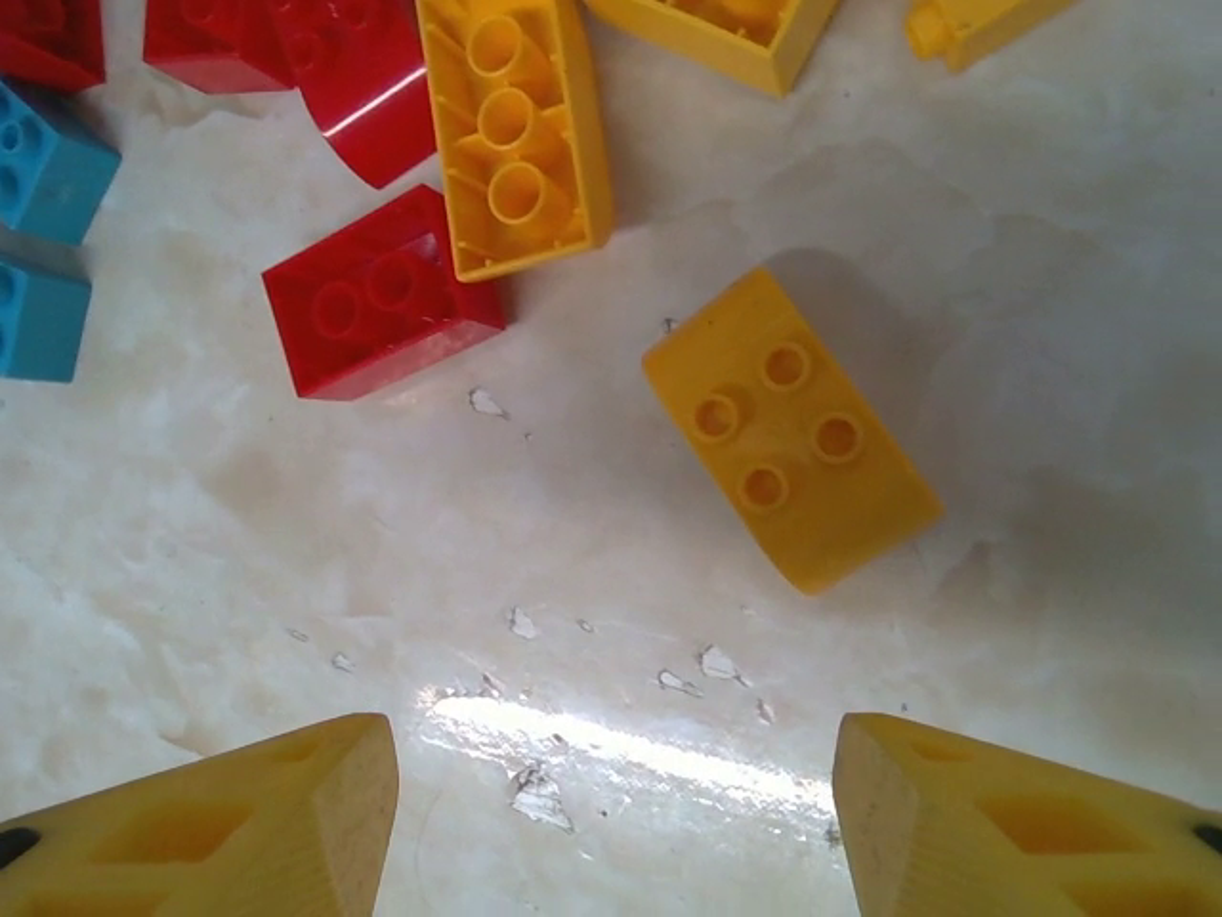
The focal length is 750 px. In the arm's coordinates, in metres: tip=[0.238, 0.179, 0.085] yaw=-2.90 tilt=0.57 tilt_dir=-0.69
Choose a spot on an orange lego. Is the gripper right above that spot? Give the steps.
Orange lego: pixel (774, 419)
Going straight down, the gripper lands at: (737, 625)
Gap right in the picture ≈ 0.012 m
Gap up in the picture ≈ 0.043 m
Picture right, in the arm's axes = (cos(yaw), sin(yaw)) = (cos(-2.90), sin(-2.90)) = (-0.971, -0.239)
Picture up, in the arm's axes = (-sin(yaw), cos(yaw)) = (0.239, -0.971)
Move = gap right · picture right + gap up · picture up = 0.012 · (-0.971, -0.239) + 0.043 · (0.239, -0.971) = (-0.001, -0.045) m
Goal = tip + move = (0.238, 0.179) + (-0.001, -0.045) = (0.237, 0.134) m
Length of the move = √((-0.001)² + (-0.045)²) = 0.045 m
Lined up (within 0.02 m)? 0.045 ≥ 0.02, so no
